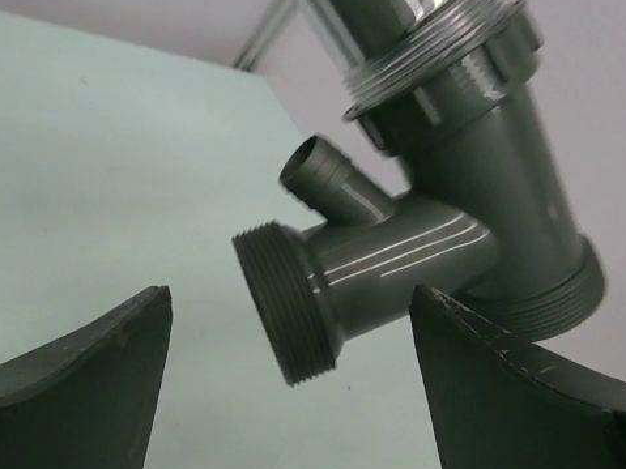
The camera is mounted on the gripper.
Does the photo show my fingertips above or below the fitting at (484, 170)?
Below.

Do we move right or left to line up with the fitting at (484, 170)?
Right.

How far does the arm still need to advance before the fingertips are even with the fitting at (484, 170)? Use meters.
0.041 m.

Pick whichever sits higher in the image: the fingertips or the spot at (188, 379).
The fingertips.

